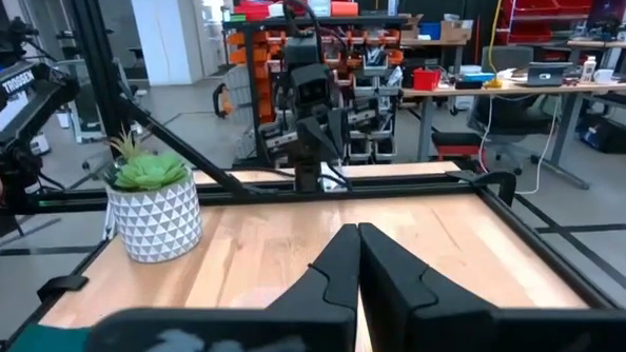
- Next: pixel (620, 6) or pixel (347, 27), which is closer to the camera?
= pixel (347, 27)
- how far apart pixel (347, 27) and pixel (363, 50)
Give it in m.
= 0.17
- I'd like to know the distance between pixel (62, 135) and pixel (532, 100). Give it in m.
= 4.61
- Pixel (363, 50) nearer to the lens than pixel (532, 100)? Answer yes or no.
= yes
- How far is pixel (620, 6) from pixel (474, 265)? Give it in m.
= 4.88
